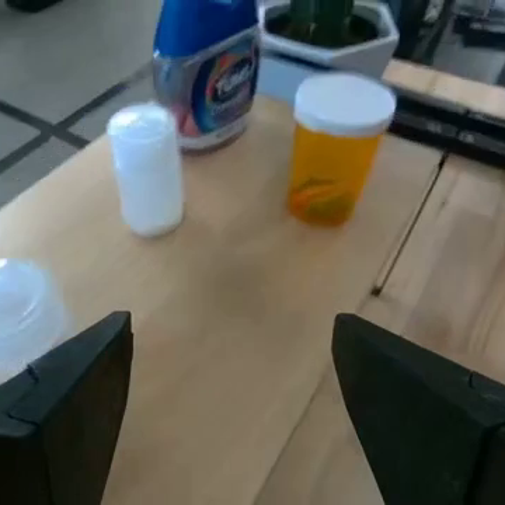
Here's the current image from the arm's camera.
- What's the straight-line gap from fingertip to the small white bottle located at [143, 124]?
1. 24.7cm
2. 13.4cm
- 2.
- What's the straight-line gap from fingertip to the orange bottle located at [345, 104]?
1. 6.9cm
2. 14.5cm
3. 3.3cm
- 2.
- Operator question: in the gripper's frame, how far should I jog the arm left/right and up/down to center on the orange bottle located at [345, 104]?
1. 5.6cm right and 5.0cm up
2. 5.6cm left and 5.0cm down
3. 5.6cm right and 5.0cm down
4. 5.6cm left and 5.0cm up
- 1.
